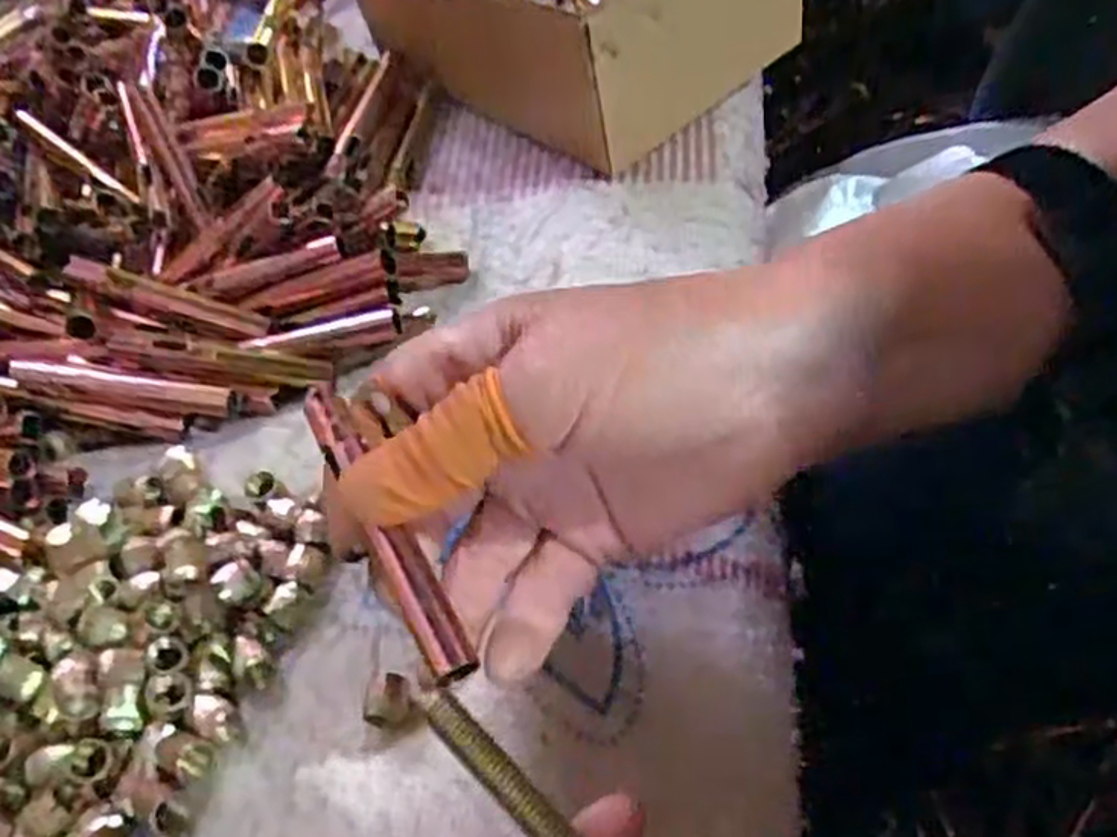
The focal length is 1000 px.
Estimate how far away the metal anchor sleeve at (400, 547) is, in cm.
24.4
